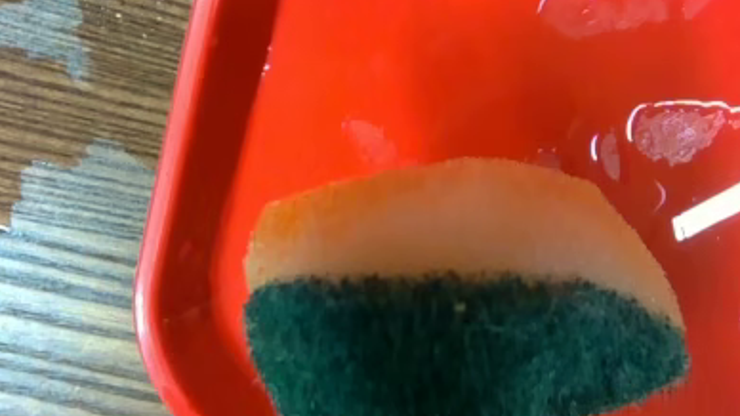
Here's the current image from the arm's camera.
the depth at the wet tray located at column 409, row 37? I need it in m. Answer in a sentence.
I'd estimate 0.130 m.
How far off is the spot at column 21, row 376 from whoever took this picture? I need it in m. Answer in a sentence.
It's 0.148 m away.
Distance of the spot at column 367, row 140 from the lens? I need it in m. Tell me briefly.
0.136 m, roughly.
